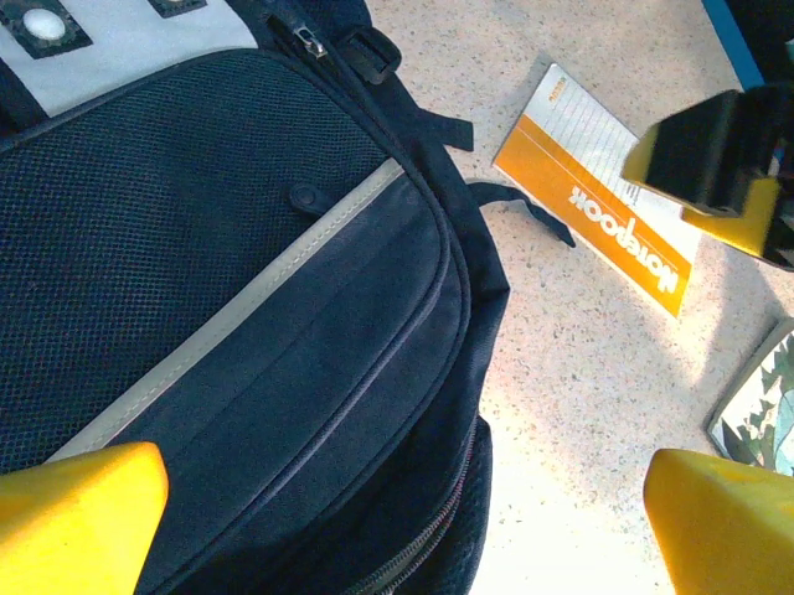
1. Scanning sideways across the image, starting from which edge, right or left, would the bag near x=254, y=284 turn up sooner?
left
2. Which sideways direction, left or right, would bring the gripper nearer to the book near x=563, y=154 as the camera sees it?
right
